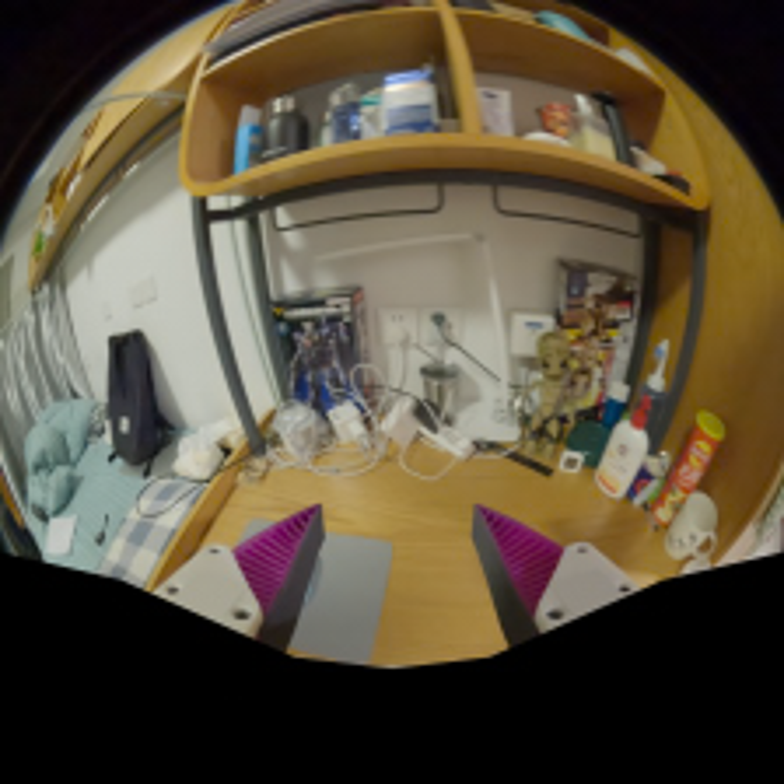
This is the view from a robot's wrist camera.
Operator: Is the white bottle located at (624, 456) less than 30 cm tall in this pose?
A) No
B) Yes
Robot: B
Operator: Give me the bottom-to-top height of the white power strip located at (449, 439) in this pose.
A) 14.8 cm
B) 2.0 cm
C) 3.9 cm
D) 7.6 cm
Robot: C
